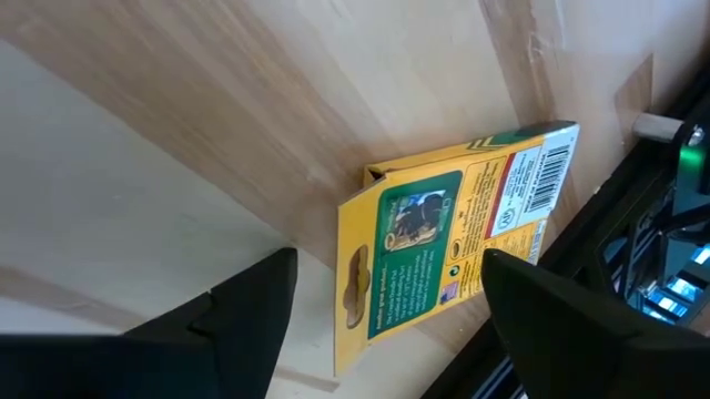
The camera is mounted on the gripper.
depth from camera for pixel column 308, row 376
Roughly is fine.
14 cm

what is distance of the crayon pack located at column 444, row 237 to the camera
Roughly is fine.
13 cm

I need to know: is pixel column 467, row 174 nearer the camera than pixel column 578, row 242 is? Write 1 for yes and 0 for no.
1

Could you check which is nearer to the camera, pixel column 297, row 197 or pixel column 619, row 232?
pixel column 297, row 197

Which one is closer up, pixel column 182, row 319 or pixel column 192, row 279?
pixel column 182, row 319

